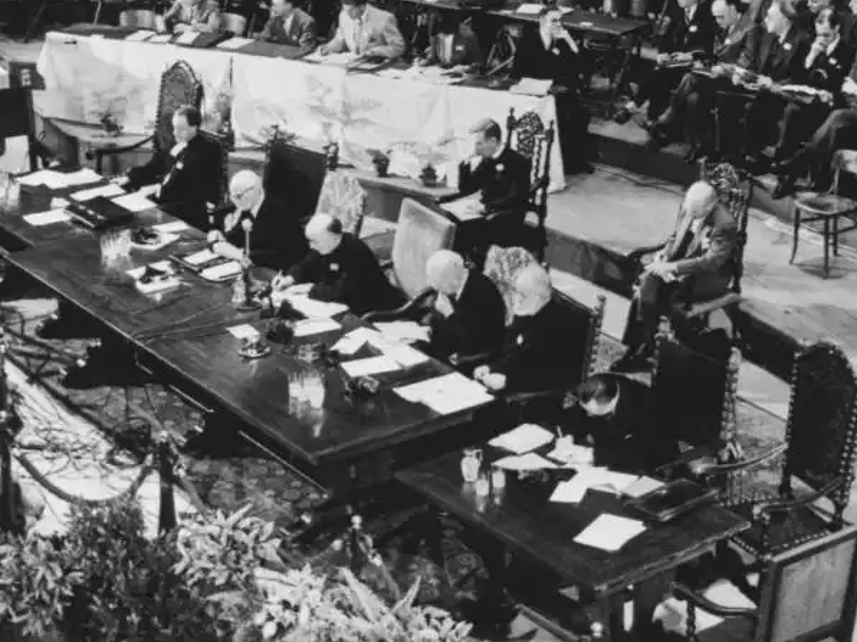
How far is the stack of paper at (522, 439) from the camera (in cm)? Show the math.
Edge pixels: (488, 442), (555, 435)
Physical span ≈ 25.8 cm
Span in pixels = √((555 − 488)² + (442 − 435)²) = 67 px
Focal length ≈ 2160 px
Depth = focal length × physical span ÷ span in pixels = 2160 × 25.8 ÷ 67 = 831.8 cm
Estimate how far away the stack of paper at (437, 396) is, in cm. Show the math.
Edge pixels: (394, 392), (492, 397)
Physical span ≈ 40.1 cm
Span in pixels = √((492 − 394)² + (397 − 392)²) = 98 px
Depth = focal length × physical span ÷ span in pixels = 2160 × 40.1 ÷ 98 = 883.8 cm
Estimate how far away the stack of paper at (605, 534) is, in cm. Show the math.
Edge pixels: (574, 539), (646, 526)
Physical span ≈ 25.6 cm
Span in pixels = √((646 − 574)² + (539 − 526)²) = 73 px
Depth = focal length × physical span ÷ span in pixels = 2160 × 25.6 ÷ 73 = 757.5 cm
